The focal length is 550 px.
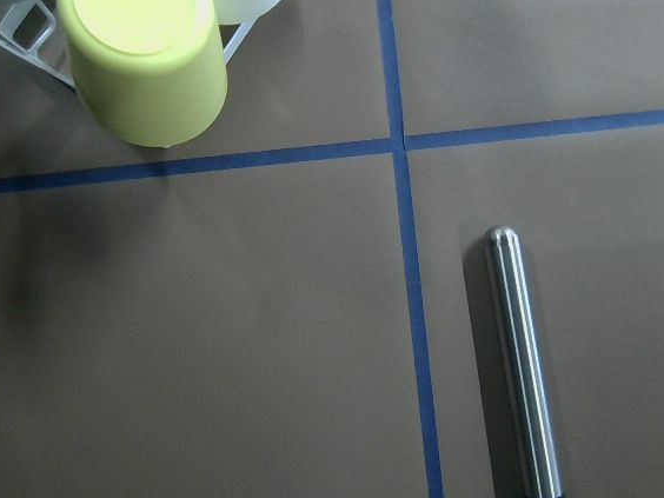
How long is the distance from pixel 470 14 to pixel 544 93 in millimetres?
72

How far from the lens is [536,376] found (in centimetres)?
34.2

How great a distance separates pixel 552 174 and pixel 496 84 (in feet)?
0.232

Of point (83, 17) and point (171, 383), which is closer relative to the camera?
point (83, 17)

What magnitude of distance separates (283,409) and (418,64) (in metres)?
0.245

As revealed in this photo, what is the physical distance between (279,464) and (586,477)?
0.667 ft

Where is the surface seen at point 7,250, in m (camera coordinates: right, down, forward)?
(-0.213, 0.001, 0.366)

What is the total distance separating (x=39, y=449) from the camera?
0.365 m

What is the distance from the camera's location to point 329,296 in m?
0.362

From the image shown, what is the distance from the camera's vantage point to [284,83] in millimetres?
362

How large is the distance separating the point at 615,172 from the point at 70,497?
41.9 centimetres

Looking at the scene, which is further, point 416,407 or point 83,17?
point 416,407

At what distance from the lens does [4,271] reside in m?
0.366

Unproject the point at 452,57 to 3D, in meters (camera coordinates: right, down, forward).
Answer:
(0.080, -0.127, 0.360)

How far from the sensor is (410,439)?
1.183ft

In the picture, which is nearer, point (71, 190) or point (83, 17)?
point (83, 17)

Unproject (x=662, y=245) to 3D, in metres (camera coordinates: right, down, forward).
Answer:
(0.219, -0.002, 0.356)

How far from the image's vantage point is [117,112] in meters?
0.248

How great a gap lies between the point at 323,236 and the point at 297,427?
0.419ft

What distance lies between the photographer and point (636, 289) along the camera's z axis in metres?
0.357

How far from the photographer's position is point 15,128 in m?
0.366
